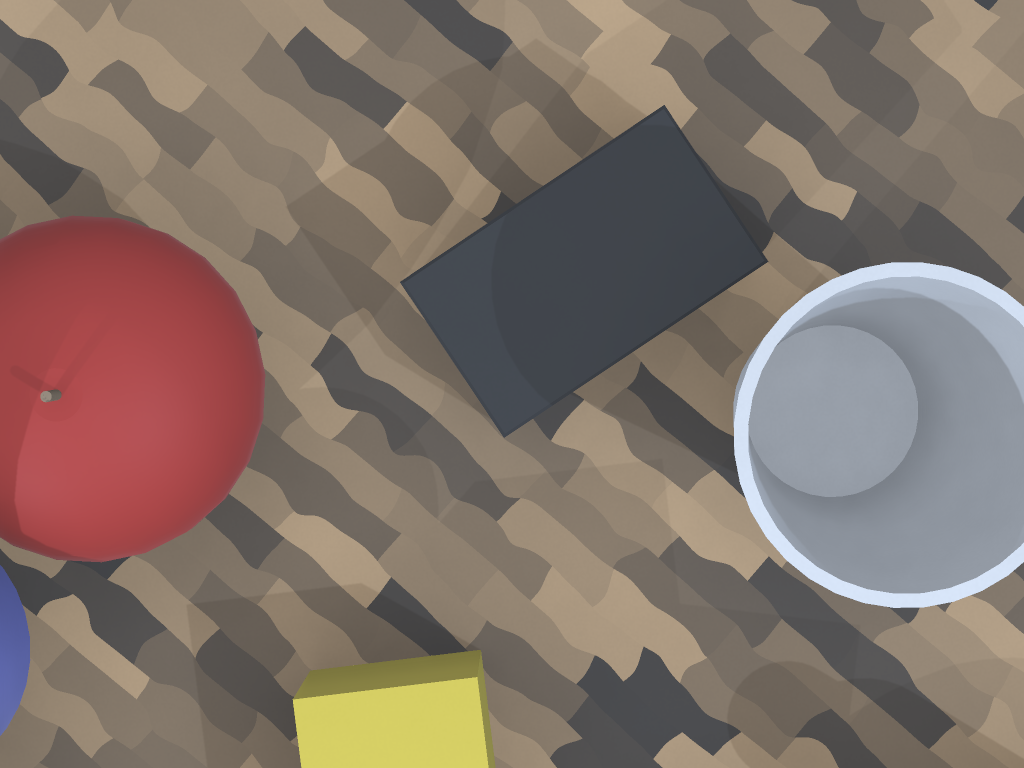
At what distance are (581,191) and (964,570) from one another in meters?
0.13

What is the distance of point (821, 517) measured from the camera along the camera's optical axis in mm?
522

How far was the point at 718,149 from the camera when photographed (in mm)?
556

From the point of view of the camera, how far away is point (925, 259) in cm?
55.6

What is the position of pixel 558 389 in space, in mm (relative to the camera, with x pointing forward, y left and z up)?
(515, -11, -1)

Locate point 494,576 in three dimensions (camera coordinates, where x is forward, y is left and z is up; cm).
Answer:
(56.0, 0.5, -5.1)

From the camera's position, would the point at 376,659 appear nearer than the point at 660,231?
No

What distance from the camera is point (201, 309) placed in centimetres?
49.8

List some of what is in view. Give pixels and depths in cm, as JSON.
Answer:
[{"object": "cup", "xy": [890, 434], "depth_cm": 55.4}]

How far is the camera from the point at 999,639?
56.0 centimetres

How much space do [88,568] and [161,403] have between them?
0.301 feet

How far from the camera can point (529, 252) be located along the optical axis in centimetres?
51.4

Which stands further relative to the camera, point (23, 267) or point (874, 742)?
point (874, 742)

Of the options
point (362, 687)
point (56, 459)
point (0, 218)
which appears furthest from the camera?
point (0, 218)

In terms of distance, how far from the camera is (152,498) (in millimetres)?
494

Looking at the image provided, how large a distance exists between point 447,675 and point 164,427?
0.10 meters

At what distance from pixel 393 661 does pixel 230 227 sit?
12.2cm

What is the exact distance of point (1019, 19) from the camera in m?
0.55
